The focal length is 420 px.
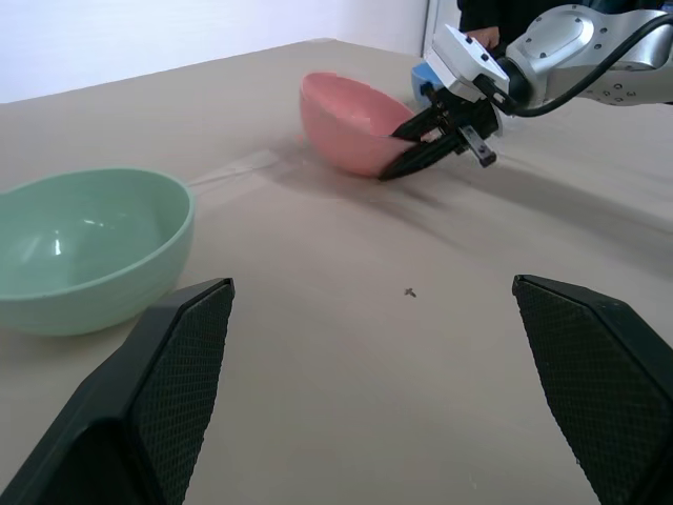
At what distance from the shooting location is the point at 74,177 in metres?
0.292

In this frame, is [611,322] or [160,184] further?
[160,184]

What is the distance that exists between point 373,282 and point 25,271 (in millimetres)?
228

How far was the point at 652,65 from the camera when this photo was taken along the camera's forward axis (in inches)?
12.22

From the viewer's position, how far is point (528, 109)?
1.097 ft

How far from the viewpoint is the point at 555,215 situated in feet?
1.208

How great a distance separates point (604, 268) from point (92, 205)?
15.04 inches

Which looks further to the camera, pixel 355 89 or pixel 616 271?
pixel 355 89

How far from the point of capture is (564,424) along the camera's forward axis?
81 mm

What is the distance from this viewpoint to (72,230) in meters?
0.293

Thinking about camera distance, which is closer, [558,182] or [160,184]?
[160,184]

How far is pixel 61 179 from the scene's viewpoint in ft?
0.944

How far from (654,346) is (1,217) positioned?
32.8 centimetres

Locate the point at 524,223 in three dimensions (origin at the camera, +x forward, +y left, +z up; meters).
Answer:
(0.355, -0.161, 0.026)

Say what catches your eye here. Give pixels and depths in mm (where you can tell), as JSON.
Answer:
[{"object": "green bowl", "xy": [88, 247], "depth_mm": 294}, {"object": "pink bowl", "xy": [353, 125]}]

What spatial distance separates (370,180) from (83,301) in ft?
0.908

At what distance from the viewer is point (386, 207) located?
1.214 ft

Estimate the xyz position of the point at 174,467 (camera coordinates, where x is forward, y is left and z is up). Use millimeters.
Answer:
(66, 26, -35)
